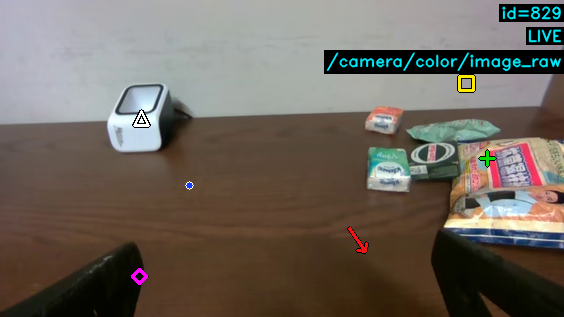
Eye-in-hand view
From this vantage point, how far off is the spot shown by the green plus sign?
0.371 meters

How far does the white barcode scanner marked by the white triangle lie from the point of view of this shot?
0.469 meters

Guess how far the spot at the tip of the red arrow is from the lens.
0.298 meters

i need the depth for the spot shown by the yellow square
0.585 meters

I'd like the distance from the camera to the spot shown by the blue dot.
0.410 meters

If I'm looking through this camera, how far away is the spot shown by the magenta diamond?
0.093 meters

